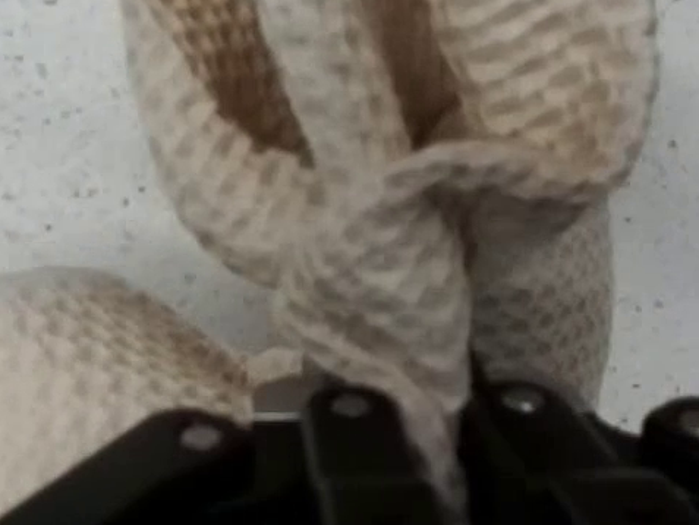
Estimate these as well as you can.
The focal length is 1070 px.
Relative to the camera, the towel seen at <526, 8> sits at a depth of 0.15 m.
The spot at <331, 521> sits 0.10 m from the camera.
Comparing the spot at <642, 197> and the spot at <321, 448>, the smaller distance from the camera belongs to the spot at <321, 448>.
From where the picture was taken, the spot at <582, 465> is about 0.12 m away.
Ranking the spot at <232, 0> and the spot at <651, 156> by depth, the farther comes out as the spot at <651, 156>.
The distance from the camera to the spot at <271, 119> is 0.16 m.
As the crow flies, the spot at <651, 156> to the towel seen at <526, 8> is 0.14 m.
